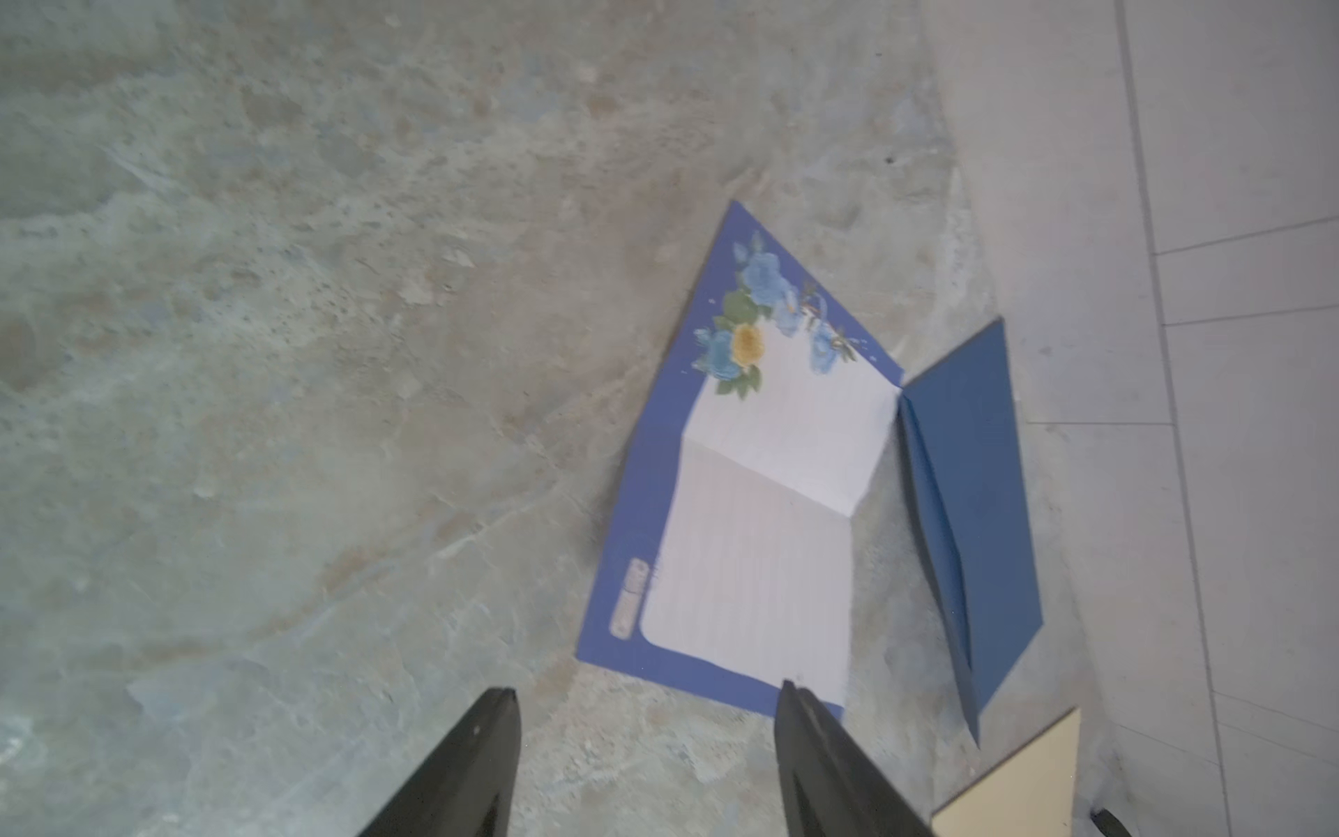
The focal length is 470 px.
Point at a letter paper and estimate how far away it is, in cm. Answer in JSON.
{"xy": [753, 522], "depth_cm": 19.7}
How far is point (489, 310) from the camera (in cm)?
14.0
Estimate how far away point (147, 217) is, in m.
0.10
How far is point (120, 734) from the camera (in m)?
0.11
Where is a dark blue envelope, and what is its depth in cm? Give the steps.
Position in the image: (972, 508)
Endpoints: (947, 354), (993, 696)
Apparent size = sqrt((993 - 947)^2 + (696 - 354)^2) = 345 px
Real size: about 21.9 cm
Distance from the camera = focal length * real size / apparent size = 470 * 21.9 / 345 = 29.8 cm
